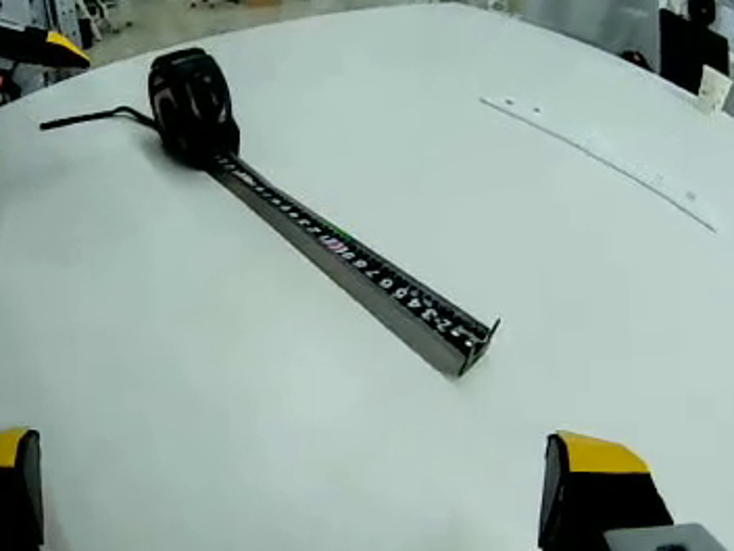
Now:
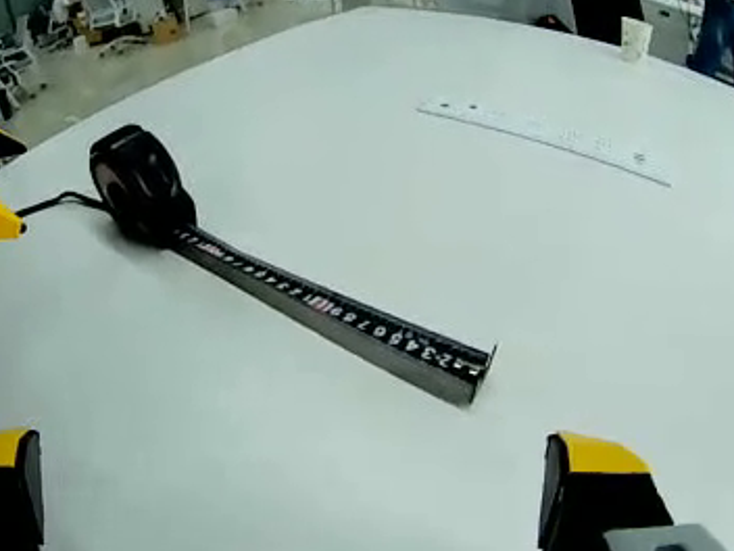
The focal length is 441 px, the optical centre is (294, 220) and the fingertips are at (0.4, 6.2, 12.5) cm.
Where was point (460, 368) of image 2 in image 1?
[457, 336]
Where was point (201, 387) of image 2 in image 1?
[198, 300]
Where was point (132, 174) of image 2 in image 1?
[184, 89]
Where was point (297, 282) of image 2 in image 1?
[317, 222]
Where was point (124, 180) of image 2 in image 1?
[176, 96]
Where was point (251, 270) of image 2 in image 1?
[277, 202]
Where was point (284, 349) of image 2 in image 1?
[293, 285]
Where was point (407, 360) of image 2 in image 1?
[407, 317]
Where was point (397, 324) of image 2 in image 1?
[405, 280]
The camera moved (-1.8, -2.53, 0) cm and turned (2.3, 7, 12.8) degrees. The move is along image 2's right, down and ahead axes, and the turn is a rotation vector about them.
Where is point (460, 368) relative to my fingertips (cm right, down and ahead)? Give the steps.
In image 1: (457, 336)
Lens distortion: too large to triangulate
Depth by eye ≈ 19.6 cm
Right of the camera ≈ 8.1 cm
Down from the camera ≈ 7.2 cm
Offset = (right, down, depth) − fingertips = (8.1, 7.2, 19.6) − (0.4, 6.2, 12.5) = (7.7, 1.0, 7.1) cm
Is that point where the fingertips would close? no
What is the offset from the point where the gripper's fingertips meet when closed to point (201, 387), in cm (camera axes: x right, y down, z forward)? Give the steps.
In image 1: (198, 300)
Lens distortion: too large to triangulate
Depth by eye ≈ 22.4 cm
Right of the camera ≈ -5.1 cm
Down from the camera ≈ 9.1 cm
Offset = (right, down, depth) − fingertips = (-5.1, 9.1, 22.4) − (0.4, 6.2, 12.5) = (-5.5, 2.9, 9.9) cm
Is that point where the fingertips would close? no
